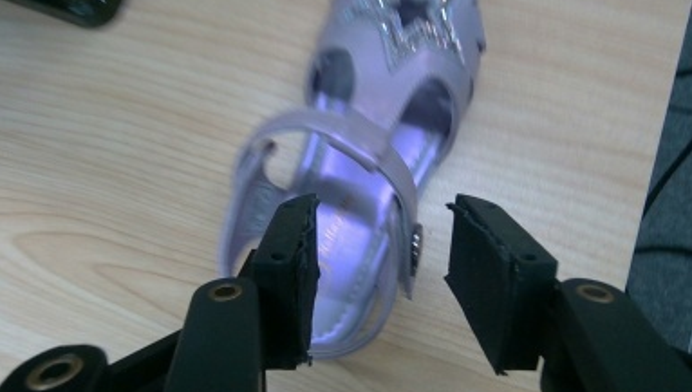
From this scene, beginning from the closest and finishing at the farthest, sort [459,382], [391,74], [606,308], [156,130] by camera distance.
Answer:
[606,308] < [391,74] < [459,382] < [156,130]

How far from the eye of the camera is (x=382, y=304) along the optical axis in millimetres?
158

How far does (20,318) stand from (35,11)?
145 mm

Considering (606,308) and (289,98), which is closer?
(606,308)

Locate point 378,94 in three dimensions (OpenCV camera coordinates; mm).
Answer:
(12, -36, 140)

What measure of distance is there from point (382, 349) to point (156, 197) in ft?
0.397

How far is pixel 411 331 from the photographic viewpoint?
0.166m

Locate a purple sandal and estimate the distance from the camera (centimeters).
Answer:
[367, 154], 11.9 centimeters

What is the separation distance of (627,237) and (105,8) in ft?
0.852

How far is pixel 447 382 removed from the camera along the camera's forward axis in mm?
163

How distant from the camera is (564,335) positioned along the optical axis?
0.065 m

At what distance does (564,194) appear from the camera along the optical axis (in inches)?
6.87

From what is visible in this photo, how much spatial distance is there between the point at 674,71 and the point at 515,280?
0.596 feet

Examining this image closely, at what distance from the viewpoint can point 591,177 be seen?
0.175m

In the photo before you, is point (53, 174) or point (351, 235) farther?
point (53, 174)

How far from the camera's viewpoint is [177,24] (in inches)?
7.51

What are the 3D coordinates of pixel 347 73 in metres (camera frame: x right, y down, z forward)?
(0.001, -0.045, 0.146)

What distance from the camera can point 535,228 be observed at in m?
0.172
